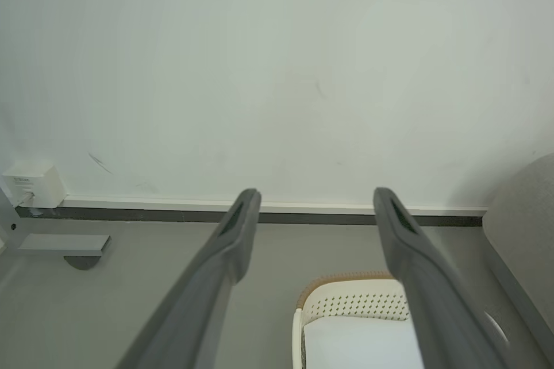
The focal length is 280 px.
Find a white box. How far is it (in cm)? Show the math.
Location: (31, 177)
Endpoints: (24, 161), (44, 207)
Size in pixels = √((44 - 24)² + (207 - 161)²) = 50 px
Physical size ≈ 11.1 cm
Distance from the camera = focal length × physical size / size in pixels = 280 × 11.1 / 50 = 62.2 cm
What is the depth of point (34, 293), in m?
0.538
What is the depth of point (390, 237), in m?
0.086
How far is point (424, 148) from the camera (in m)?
0.667
